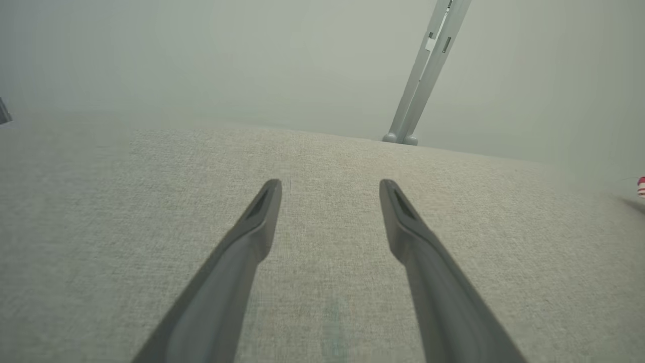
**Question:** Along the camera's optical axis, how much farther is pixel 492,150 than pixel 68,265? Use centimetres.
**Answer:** ~63.3 cm.

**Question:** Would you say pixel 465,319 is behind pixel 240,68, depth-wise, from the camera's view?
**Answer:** No.

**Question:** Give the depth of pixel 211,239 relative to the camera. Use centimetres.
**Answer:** ~16.7 cm.

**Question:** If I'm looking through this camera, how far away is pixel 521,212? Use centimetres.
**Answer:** ~26.1 cm.

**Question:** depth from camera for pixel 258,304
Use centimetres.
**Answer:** ~13.9 cm.

